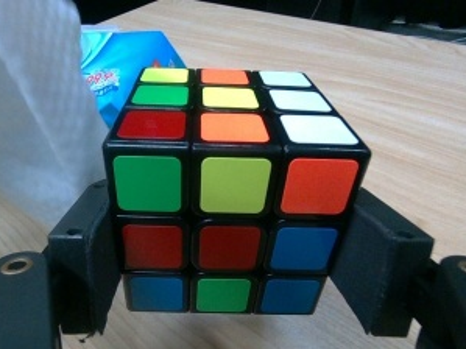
<question>Check whether the coloured puzzle cube at 237,156 measures more than 0.9 in from side to side. Answer yes or no.</question>
<answer>Yes</answer>
<question>What distance is the coloured puzzle cube at 237,156 from the camera at? Report lengths in inches.</question>
<answer>Approx. 2.9 in</answer>
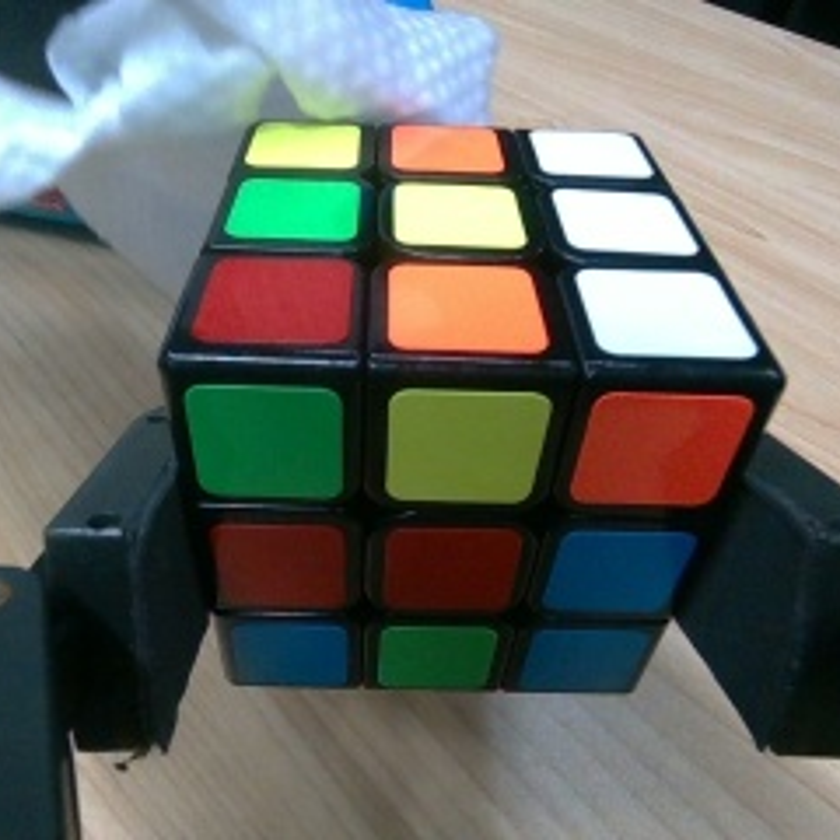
<question>What distance is the coloured puzzle cube at 470,369 from the camera at? Report lengths in inches.</question>
<answer>Approx. 2.7 in</answer>
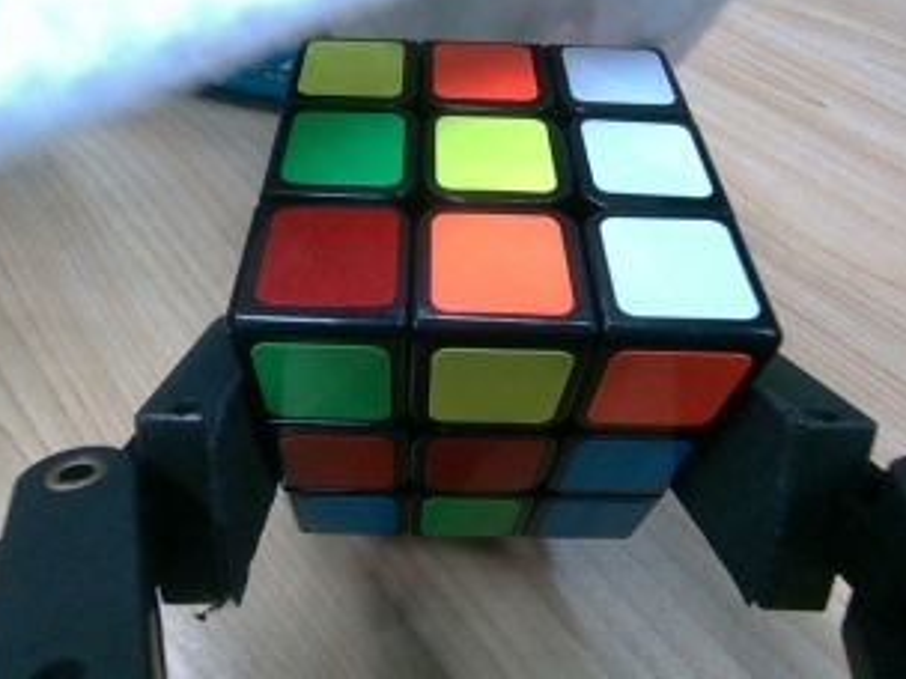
<question>What distance is the coloured puzzle cube at 505,329 from the camera at? Report lengths in inches.</question>
<answer>Approx. 2.5 in</answer>
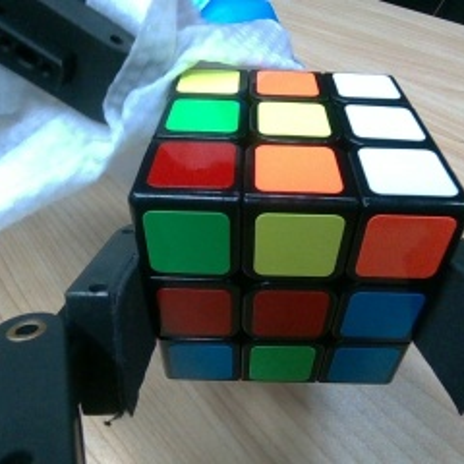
<question>What distance is the coloured puzzle cube at 300,202 from the camera at? Report lengths in inches.</question>
<answer>Approx. 2.7 in</answer>
